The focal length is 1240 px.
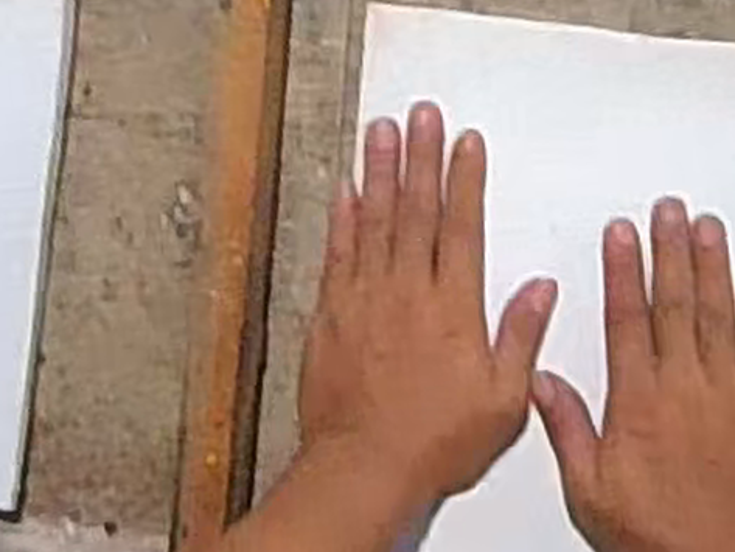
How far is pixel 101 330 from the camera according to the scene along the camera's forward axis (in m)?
0.652

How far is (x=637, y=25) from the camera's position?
0.601 metres

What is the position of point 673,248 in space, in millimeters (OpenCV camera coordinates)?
(147, -14, 586)

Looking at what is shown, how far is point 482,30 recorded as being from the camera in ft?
1.945

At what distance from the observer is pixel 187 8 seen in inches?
24.97

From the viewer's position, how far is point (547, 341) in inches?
23.66

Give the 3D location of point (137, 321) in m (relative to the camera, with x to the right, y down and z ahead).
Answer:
(-0.117, 0.022, 0.649)

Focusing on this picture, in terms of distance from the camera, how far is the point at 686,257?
0.585 m

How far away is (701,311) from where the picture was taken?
58.1 centimetres

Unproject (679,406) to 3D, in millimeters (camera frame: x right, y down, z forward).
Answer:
(147, 61, 575)

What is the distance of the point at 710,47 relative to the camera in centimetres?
57.8

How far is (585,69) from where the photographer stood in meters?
0.589
